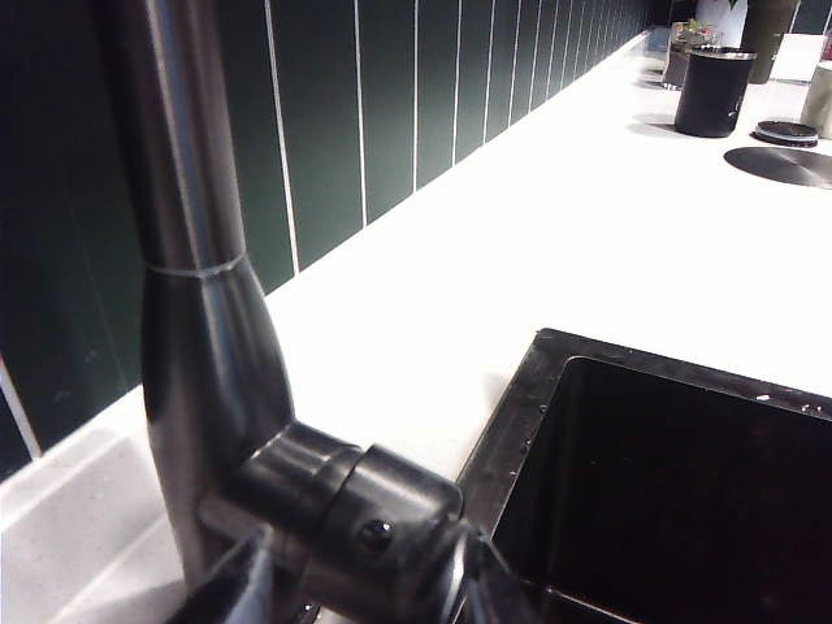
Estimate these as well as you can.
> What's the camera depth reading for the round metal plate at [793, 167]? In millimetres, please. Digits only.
721
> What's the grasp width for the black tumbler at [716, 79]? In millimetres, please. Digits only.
76
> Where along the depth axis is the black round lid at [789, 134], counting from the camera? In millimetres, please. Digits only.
806
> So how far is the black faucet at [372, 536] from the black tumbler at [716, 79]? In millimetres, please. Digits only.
841
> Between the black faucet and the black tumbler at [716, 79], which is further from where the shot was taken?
black tumbler
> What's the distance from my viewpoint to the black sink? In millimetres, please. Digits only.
383
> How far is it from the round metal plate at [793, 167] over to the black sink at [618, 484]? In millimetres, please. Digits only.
549
